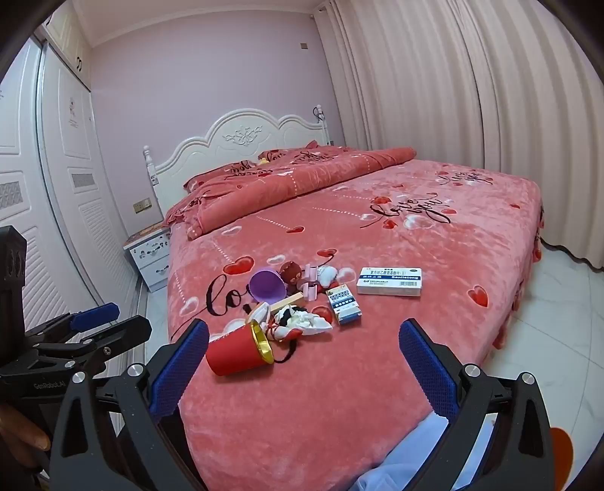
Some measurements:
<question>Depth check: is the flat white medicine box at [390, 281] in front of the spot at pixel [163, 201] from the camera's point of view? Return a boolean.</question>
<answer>true</answer>
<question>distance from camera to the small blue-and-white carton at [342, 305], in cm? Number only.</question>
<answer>34.4</answer>
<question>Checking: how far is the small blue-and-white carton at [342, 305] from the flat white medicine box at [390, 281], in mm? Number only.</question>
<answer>96</answer>
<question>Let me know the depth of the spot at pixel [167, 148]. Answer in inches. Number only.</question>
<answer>64.4</answer>
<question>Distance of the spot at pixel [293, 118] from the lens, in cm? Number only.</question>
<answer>211.4</answer>
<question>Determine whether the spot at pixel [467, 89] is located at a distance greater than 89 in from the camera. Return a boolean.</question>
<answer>false</answer>
